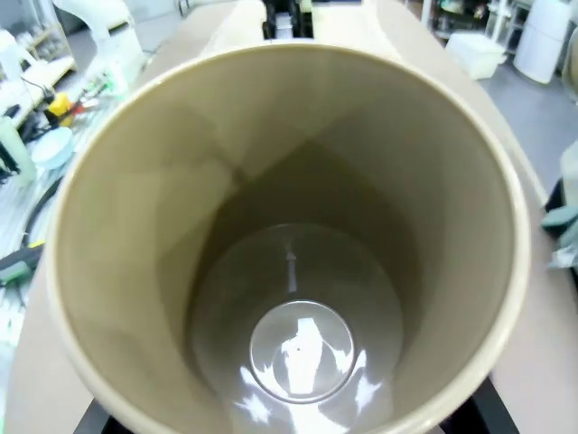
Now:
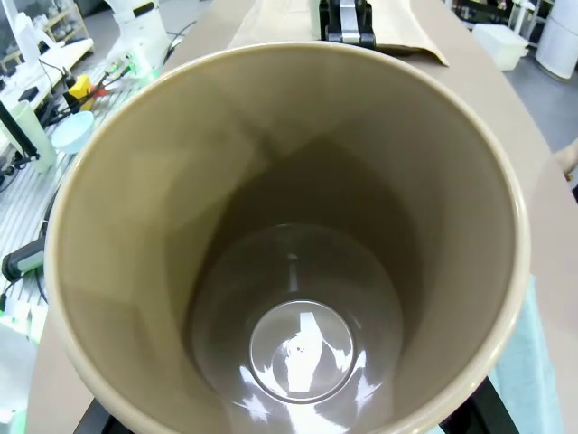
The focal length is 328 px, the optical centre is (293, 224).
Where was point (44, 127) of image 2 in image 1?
[25, 144]
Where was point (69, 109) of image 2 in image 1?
[49, 126]
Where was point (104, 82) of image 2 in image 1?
[82, 99]
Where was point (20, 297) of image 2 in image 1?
[2, 305]
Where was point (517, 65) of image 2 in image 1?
[495, 72]
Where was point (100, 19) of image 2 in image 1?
[80, 38]
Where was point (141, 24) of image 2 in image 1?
[117, 43]
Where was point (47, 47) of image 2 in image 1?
[29, 65]
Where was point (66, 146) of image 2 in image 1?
[46, 161]
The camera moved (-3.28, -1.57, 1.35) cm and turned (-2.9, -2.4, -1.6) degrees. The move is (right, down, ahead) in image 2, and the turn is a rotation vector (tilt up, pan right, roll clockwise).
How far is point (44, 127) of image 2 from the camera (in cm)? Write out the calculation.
Same point in image 1: (25, 144)
Lens distortion: too large to triangulate
Depth ≈ 63.5 cm
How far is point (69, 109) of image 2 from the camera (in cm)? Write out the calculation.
Same point in image 1: (49, 126)
Lens distortion: too large to triangulate
Depth ≈ 66.9 cm
